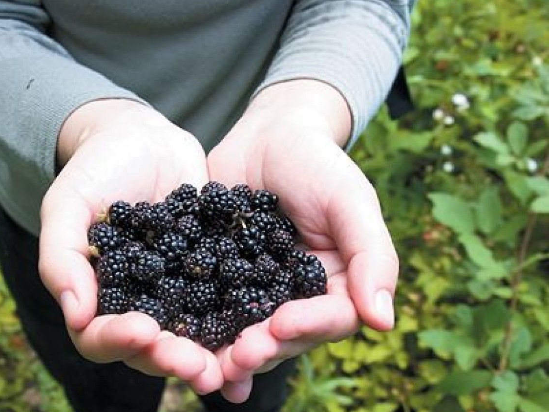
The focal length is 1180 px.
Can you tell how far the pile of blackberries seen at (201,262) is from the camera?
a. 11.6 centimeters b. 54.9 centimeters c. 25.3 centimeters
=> b. 54.9 centimeters
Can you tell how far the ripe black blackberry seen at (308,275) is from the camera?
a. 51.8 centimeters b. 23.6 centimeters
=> a. 51.8 centimeters
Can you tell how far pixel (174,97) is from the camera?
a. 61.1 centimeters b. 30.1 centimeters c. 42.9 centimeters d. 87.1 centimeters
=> a. 61.1 centimeters
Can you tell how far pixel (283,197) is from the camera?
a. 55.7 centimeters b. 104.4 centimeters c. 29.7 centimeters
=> a. 55.7 centimeters
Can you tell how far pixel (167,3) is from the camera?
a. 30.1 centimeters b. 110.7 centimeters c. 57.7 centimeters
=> c. 57.7 centimeters
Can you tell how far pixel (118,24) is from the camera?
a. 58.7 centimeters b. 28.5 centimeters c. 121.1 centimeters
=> a. 58.7 centimeters
